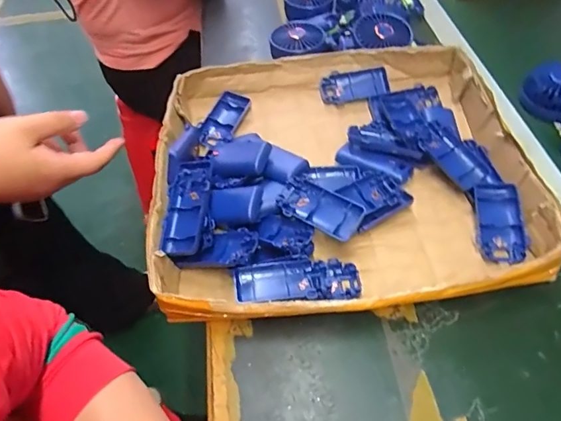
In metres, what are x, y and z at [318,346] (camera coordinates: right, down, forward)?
(0.037, 0.131, 0.414)

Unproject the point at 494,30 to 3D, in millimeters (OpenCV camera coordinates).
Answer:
(443, -372, 890)

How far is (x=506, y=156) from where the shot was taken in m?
0.499

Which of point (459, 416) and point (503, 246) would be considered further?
point (503, 246)

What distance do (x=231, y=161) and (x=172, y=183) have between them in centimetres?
8.0

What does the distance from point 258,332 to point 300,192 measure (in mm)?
160

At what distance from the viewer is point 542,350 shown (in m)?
0.401

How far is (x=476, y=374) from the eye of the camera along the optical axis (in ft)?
1.292

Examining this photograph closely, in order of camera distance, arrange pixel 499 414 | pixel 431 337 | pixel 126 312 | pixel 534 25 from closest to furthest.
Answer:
pixel 499 414 → pixel 431 337 → pixel 534 25 → pixel 126 312

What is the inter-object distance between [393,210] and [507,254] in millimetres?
124

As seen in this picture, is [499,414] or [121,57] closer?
[499,414]

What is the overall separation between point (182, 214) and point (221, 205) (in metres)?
0.045

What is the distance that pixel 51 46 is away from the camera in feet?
6.846

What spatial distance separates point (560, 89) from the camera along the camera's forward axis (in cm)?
56.9

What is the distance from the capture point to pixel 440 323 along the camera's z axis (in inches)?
16.69

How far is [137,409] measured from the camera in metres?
0.308

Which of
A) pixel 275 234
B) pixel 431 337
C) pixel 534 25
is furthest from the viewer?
pixel 534 25

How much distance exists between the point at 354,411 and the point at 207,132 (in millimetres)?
386

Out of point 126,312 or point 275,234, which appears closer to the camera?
point 275,234

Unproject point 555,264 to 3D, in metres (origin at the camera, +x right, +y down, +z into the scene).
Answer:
(0.261, 0.051, 0.409)

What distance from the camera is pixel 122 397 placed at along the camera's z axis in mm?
312

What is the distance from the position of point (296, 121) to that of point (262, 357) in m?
0.342

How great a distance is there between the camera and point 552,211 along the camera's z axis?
0.423 m
